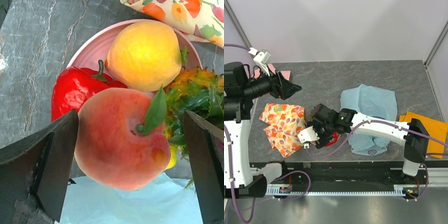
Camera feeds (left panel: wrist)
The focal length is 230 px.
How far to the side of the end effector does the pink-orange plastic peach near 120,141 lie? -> Left 0.6 cm.
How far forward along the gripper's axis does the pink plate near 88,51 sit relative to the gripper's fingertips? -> 11.0 cm.
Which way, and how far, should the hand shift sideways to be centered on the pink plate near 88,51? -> Left 4.7 cm.
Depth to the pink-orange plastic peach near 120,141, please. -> 13.3 cm.
